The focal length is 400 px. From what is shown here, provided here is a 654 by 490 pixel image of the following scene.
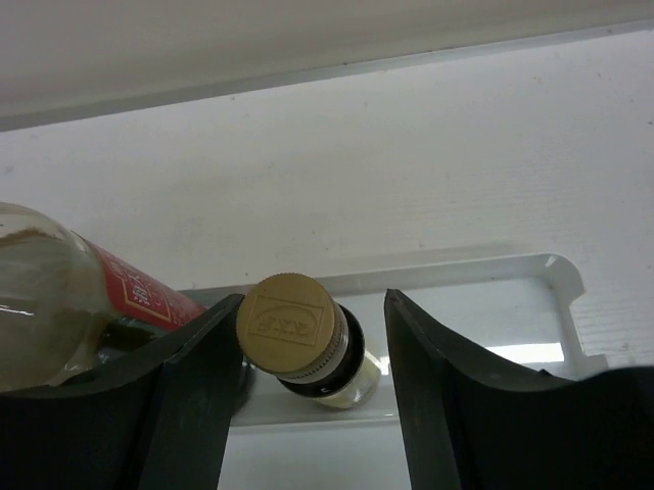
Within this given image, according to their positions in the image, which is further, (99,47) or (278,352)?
(99,47)

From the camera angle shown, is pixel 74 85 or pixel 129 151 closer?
pixel 129 151

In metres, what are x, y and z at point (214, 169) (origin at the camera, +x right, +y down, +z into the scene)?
(-0.093, -0.064, 0.325)

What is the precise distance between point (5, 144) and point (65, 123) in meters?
0.061

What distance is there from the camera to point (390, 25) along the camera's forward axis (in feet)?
1.110

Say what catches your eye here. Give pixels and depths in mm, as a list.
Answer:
- small yellow bottle (296, 325): 96 mm

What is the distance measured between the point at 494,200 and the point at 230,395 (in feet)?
0.747

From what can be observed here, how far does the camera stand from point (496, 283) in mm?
254

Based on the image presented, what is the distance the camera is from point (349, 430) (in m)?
0.236

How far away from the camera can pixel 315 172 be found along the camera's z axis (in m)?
0.310

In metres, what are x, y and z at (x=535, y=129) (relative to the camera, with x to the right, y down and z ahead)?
(0.154, -0.089, 0.295)

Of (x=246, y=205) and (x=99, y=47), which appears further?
(x=99, y=47)

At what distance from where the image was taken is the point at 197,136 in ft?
1.122

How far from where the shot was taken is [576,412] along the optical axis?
1.57 inches

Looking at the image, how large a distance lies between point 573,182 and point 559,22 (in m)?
0.165

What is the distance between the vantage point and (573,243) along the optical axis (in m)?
0.259

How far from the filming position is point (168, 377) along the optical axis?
0.077 metres

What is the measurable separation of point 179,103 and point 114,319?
290 millimetres
